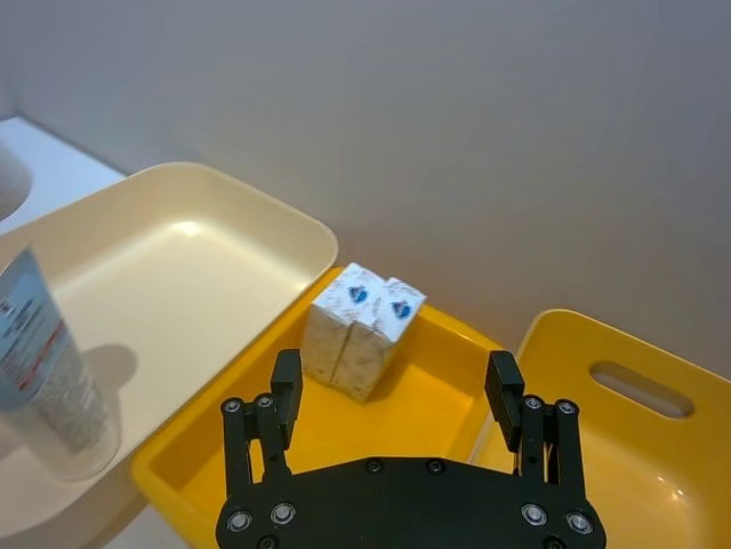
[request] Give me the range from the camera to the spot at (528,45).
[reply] 278 mm.
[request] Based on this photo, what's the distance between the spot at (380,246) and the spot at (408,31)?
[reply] 191 mm.
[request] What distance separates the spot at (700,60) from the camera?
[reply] 239 mm.
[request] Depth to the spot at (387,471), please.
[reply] 116 mm.
